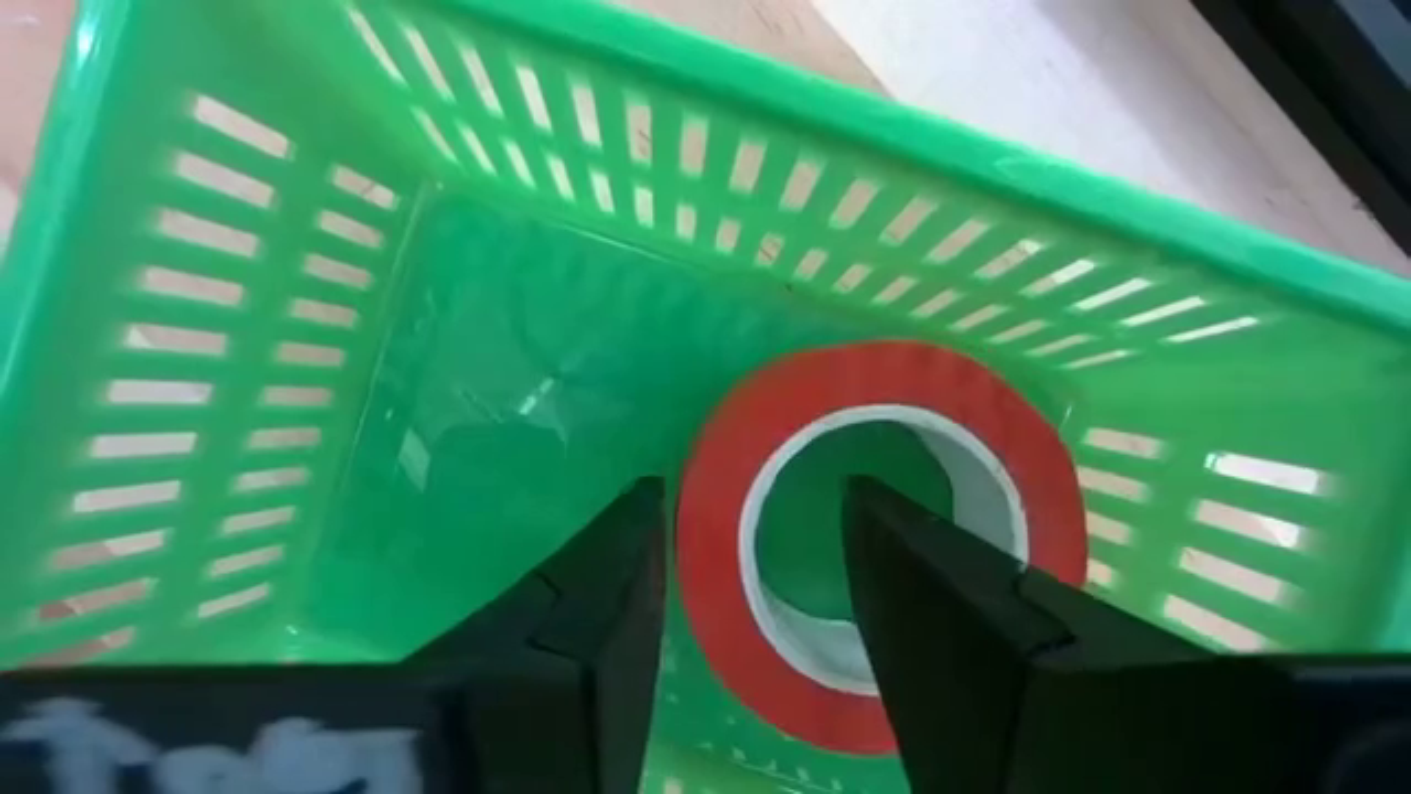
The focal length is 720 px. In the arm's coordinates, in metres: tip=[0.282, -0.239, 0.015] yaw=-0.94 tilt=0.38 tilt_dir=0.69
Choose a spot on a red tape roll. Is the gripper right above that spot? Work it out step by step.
Red tape roll: at (909, 382)
Where the gripper would land: (771, 516)
Gap right in the image ≈ 0.020 m
Gap up in the image ≈ 0.021 m
Image right, in the arm's axes = (cos(yaw), sin(yaw)) = (cos(-0.94), sin(-0.94)) = (0.590, -0.808)
Image up, in the arm's axes = (-sin(yaw), cos(yaw)) = (0.808, 0.590)
Move = gap right · image right + gap up · image up = 0.020 · (0.590, -0.808) + 0.021 · (0.808, 0.590) = (0.029, -0.004) m
New position = tip + move = (0.282, -0.239) + (0.029, -0.004) = (0.311, -0.243) m
Distance to move = √(0.029² + (-0.004)²) = 0.029 m
Lined up (within 0.02 m)? 0.029 ≥ 0.02, so no
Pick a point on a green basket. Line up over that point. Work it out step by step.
Green basket: at (428, 234)
Where the gripper would land: (771, 516)
Gap right in the image ≈ -0.061 m
Gap up in the image ≈ 0.048 m
Image right, in the arm's axes = (cos(yaw), sin(yaw)) = (cos(-0.94), sin(-0.94)) = (0.590, -0.808)
Image up, in the arm's axes = (-sin(yaw), cos(yaw)) = (0.808, 0.590)
Move = gap right · image right + gap up · image up = -0.061 · (0.590, -0.808) + 0.048 · (0.808, 0.590) = (0.003, 0.078) m
New position = tip + move = (0.282, -0.239) + (0.003, 0.078) = (0.285, -0.161) m
Distance to move = √(0.003² + 0.078²) = 0.078 m
Already lined up (within 0.02 m)? 0.078 ≥ 0.02, so no
